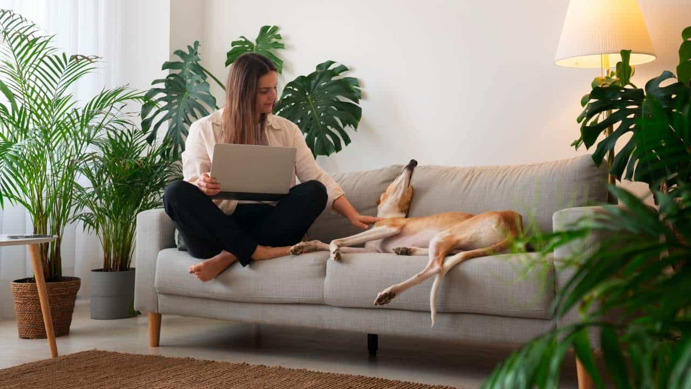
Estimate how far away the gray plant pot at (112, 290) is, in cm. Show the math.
Edges: (112, 271), (112, 319)
Real span: about 25.7 cm
Apparent span = 319 - 271 = 48 px
Focal length: about 680 px
Depth = focal length * real span / apparent span = 680 * 25.7 / 48 = 364.1 cm
